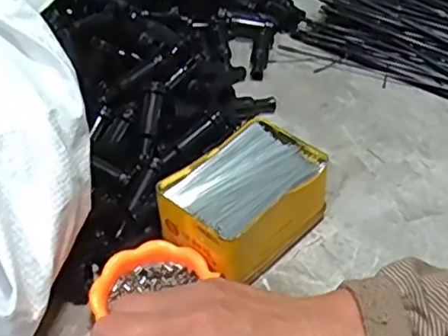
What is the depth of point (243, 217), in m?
0.409
